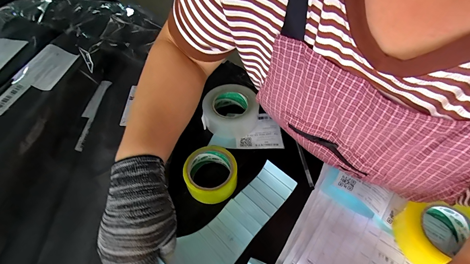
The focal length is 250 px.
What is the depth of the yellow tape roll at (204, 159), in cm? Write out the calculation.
Opposite edges: (210, 145), (210, 204)
Real size: about 11.2 cm
Apparent size = 204 - 145 = 59 px
Depth = focal length * real size / apparent size = 250 * 11.2 / 59 = 47.5 cm
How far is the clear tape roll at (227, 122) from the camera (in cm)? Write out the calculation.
Opposite edges: (202, 107), (259, 107)
Real size: about 12.9 cm
Apparent size = 259 - 202 = 57 px
Depth = focal length * real size / apparent size = 250 * 12.9 / 57 = 56.6 cm
